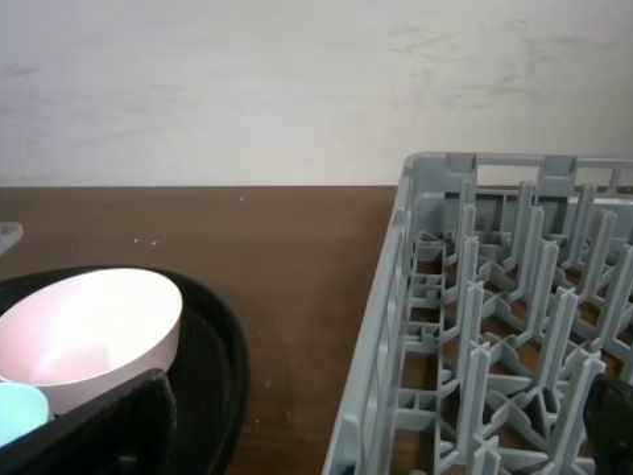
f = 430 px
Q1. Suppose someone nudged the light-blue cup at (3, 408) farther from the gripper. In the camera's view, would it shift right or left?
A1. left

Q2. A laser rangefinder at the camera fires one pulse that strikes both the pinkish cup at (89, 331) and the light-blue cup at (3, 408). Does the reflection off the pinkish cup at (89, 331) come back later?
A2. yes

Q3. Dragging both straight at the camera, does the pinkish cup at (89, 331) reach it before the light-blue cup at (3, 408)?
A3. no

